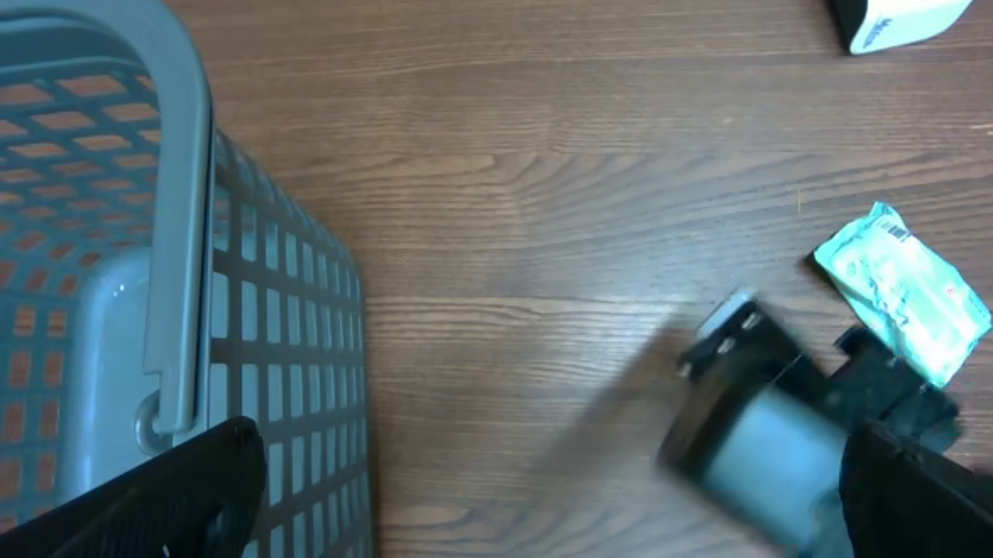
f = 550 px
Prompt: Measure the sideways offset of the teal plastic packet at (916, 303) from the jaws.
A: 27.3 centimeters to the left
B: 27.3 centimeters to the right
Response: B

Prompt: What lateral offset separates the grey basket at (181, 315) from the gripper's fingertips?
A: 11.1 centimeters to the left
B: 11.1 centimeters to the right
Response: A

Prompt: After going 50 centimeters forward, am I still short of the teal plastic packet at (916, 303)?
A: Yes
B: No
Response: B

Prompt: How far from the camera would you say the grey basket at (181, 315) is?
A: 7.7 centimeters
B: 16.8 centimeters
Response: B

